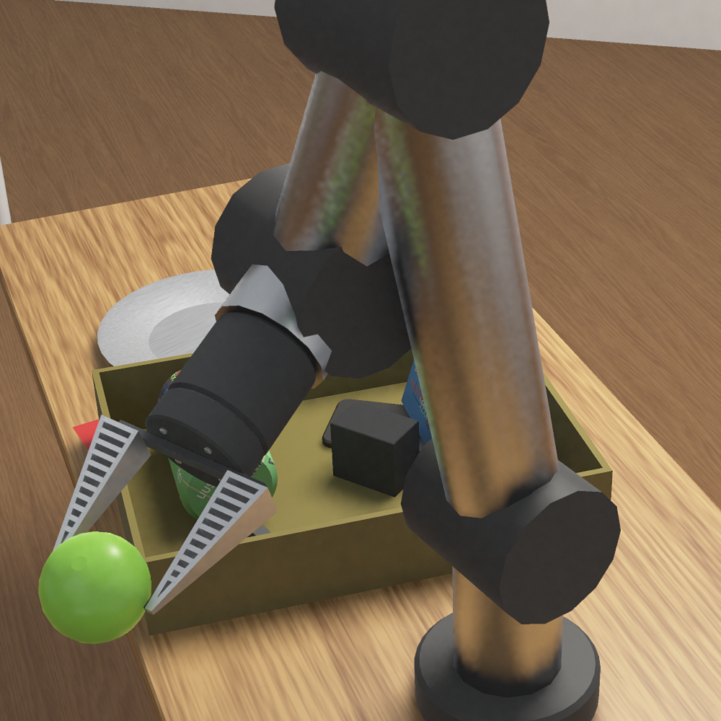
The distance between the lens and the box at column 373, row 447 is 5ft.
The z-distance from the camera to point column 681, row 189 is 11ft.
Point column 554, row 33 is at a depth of 13ft.
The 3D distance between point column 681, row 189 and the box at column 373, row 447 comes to 7ft.
